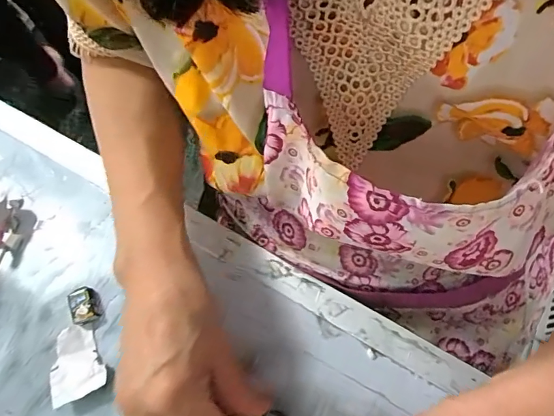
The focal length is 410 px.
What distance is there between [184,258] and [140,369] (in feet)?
0.225

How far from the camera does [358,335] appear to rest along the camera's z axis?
1.003ft

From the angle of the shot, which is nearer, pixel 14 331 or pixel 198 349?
pixel 198 349

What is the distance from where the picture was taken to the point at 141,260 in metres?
0.270

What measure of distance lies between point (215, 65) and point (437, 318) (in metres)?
0.270

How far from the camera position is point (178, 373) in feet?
0.768

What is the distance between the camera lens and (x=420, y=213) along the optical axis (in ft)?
0.554

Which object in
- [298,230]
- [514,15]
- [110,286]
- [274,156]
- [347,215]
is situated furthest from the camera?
[110,286]

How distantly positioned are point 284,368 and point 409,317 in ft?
0.381

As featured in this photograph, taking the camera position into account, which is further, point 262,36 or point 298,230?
point 298,230

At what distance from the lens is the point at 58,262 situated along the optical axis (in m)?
0.357

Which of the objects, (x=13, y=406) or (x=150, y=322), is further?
(x=13, y=406)

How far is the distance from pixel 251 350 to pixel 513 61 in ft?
0.828

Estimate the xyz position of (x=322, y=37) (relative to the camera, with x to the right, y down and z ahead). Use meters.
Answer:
(0.022, -0.081, 0.192)

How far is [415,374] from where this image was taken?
0.952 feet

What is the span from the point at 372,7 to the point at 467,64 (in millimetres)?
48

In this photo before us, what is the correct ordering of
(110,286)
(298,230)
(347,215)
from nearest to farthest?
(347,215) → (298,230) → (110,286)

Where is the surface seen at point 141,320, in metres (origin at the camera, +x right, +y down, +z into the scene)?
(-0.080, 0.067, 0.253)

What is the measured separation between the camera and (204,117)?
10.17 inches

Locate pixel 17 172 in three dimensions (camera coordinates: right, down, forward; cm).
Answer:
(-23.5, -3.3, 39.8)

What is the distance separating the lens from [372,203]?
0.575 ft

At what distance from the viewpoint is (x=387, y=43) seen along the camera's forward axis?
0.596 ft

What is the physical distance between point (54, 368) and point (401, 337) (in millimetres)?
258
